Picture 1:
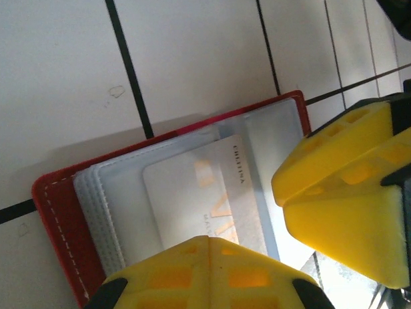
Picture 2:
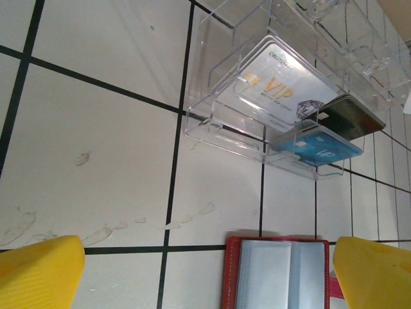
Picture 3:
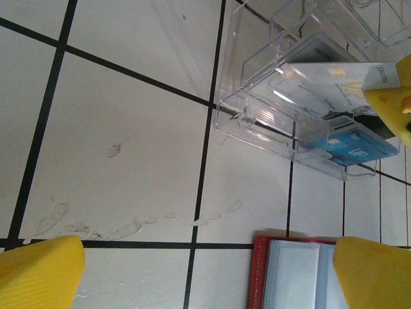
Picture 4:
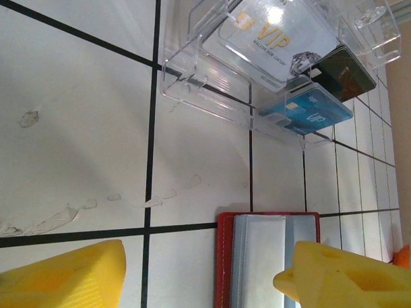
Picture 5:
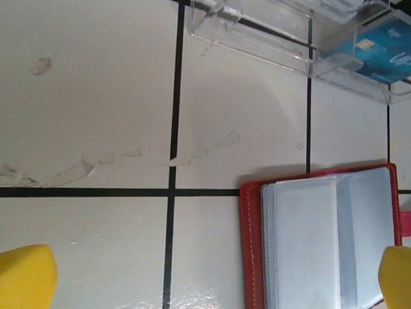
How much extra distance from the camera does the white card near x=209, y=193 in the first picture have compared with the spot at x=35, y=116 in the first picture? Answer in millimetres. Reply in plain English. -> The white card near x=209, y=193 in the first picture sits deeper in the scene than the spot at x=35, y=116 in the first picture, by 28 millimeters.
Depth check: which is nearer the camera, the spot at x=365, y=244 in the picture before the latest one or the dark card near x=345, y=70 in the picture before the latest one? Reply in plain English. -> Of the spot at x=365, y=244 in the picture before the latest one and the dark card near x=345, y=70 in the picture before the latest one, the one in front from the camera's view is the dark card near x=345, y=70 in the picture before the latest one.
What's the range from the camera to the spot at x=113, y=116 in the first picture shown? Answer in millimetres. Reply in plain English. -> By my estimate, the spot at x=113, y=116 in the first picture shown is 100 millimeters from the camera.
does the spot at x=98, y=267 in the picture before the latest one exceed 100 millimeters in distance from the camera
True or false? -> False
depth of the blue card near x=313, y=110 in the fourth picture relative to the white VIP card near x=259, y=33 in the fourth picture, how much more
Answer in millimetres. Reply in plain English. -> The difference in camera distance, the blue card near x=313, y=110 in the fourth picture minus the white VIP card near x=259, y=33 in the fourth picture, is 74 millimeters.
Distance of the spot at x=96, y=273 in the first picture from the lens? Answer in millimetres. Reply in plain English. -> The camera sees the spot at x=96, y=273 in the first picture at a depth of 87 millimeters.
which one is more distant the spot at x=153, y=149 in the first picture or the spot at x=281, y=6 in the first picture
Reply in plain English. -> Of the spot at x=153, y=149 in the first picture and the spot at x=281, y=6 in the first picture, the more remote from the camera is the spot at x=281, y=6 in the first picture.
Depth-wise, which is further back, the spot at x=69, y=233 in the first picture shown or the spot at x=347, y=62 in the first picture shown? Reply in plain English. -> Of the spot at x=69, y=233 in the first picture shown and the spot at x=347, y=62 in the first picture shown, the one sitting further away is the spot at x=347, y=62 in the first picture shown.
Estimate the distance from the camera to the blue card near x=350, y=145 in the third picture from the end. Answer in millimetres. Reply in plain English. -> The estimated depth of the blue card near x=350, y=145 in the third picture from the end from the camera is 232 millimeters.
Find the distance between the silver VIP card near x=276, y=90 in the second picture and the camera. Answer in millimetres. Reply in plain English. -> The camera is separated from the silver VIP card near x=276, y=90 in the second picture by 185 millimeters.
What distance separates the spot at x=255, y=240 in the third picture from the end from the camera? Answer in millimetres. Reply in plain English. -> The spot at x=255, y=240 in the third picture from the end sits 199 millimeters from the camera.
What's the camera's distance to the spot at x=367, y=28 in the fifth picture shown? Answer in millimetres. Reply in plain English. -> In camera coordinates, the spot at x=367, y=28 in the fifth picture shown has a depth of 192 millimeters.
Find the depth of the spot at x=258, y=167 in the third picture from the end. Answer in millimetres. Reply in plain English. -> The z-distance from the camera to the spot at x=258, y=167 in the third picture from the end is 211 millimeters.
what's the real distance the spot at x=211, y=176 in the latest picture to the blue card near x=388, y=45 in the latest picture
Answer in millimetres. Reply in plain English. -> As the crow flies, the spot at x=211, y=176 in the latest picture to the blue card near x=388, y=45 in the latest picture is 144 millimeters.
